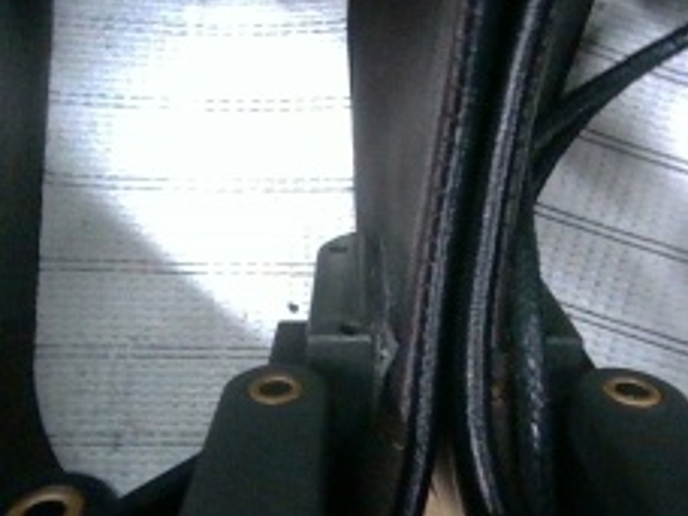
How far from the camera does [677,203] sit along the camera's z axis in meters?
0.126

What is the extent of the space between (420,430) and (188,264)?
0.084m

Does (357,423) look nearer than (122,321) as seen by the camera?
Yes

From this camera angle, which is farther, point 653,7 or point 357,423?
point 653,7

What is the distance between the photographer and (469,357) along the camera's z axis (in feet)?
0.227

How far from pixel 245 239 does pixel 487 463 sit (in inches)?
3.27

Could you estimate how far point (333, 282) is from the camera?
0.088 metres

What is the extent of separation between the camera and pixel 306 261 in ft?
0.455

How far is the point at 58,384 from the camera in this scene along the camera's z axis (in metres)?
0.141

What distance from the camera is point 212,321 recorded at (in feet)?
0.465

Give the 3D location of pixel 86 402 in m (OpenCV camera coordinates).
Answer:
(-0.056, 0.031, 0.142)

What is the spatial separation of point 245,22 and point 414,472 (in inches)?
3.97

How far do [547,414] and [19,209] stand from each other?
4.24 inches

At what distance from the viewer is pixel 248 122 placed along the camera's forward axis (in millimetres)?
137

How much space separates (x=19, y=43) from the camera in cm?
12.6

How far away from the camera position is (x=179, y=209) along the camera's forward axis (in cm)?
13.9

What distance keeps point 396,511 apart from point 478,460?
1.0 centimetres

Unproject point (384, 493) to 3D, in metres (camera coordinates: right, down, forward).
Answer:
(0.004, 0.025, 0.070)

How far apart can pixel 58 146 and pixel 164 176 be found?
24 millimetres

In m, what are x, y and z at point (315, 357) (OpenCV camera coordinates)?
(-0.003, 0.012, 0.077)
